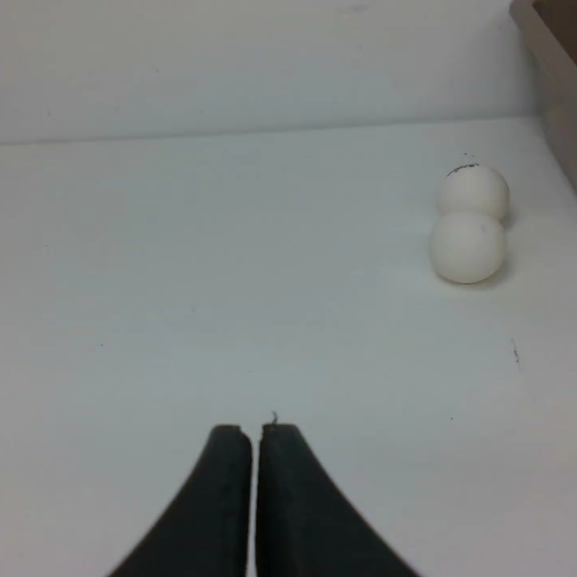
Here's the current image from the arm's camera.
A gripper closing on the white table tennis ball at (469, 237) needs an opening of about 4 cm.
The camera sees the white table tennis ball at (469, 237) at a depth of 38 cm.
